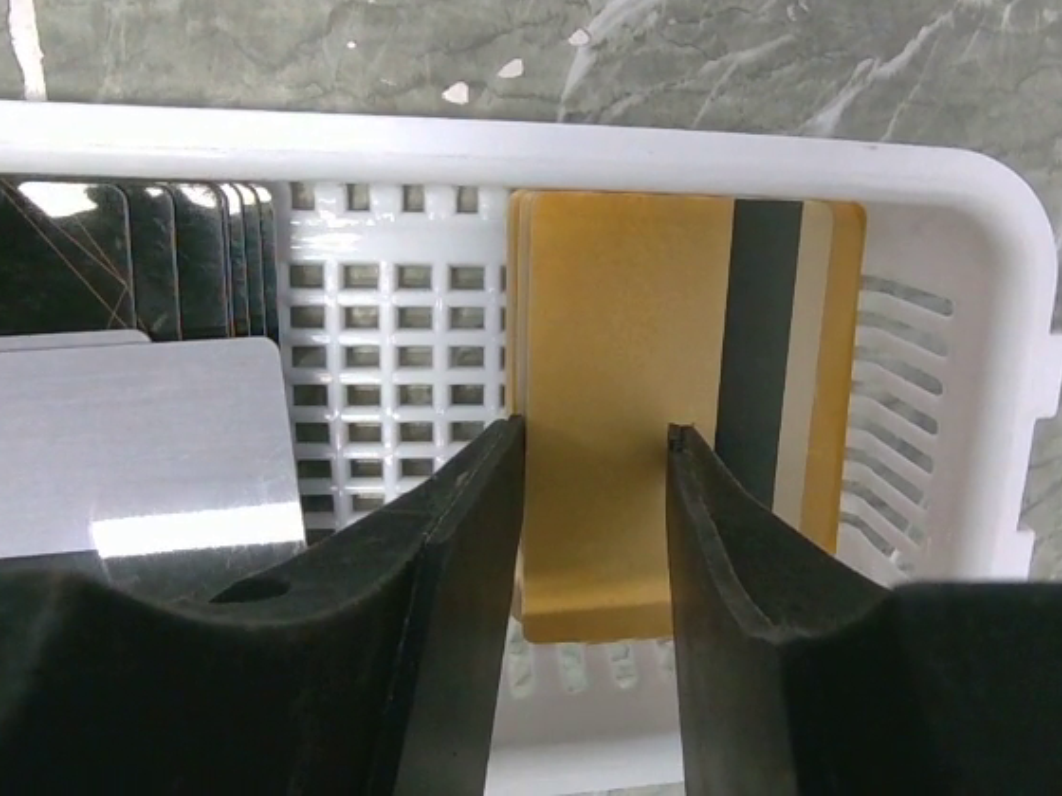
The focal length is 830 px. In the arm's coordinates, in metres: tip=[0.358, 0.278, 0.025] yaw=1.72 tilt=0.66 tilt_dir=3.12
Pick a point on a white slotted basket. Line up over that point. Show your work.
White slotted basket: at (958, 453)
Spot straight below the gripper: (591, 440)
Gap right in the image ≈ 0.063 m
Gap up in the image ≈ 0.000 m
Image right, in the arm's axes = (cos(yaw), sin(yaw)) = (cos(1.72), sin(1.72)) = (-0.149, 0.989)
Image up, in the arm's axes = (-sin(yaw), cos(yaw)) = (-0.989, -0.149)
Move = gap right · image right + gap up · image up = 0.063 · (-0.149, 0.989) + 0.000 · (-0.989, -0.149) = (-0.009, 0.062) m
New position = tip + move = (0.358, 0.278) + (-0.009, 0.062) = (0.349, 0.340) m
Length of the move = √((-0.009)² + 0.062²) = 0.063 m
Lined up before moving (within 0.02 m)? 0.063 ≥ 0.02, so no
